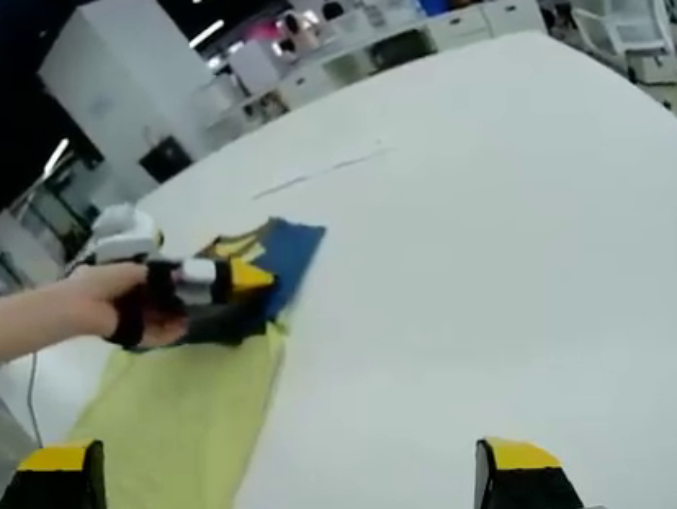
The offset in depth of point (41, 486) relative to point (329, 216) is -40.1 cm.
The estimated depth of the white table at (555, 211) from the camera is 27.3 cm.
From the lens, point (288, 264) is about 40.0 cm away.
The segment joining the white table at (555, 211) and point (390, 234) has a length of 17.3 cm.
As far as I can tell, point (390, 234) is 36.3 cm from the camera.
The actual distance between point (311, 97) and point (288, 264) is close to 228.7 cm.
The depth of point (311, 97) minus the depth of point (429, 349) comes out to 212.5 cm.
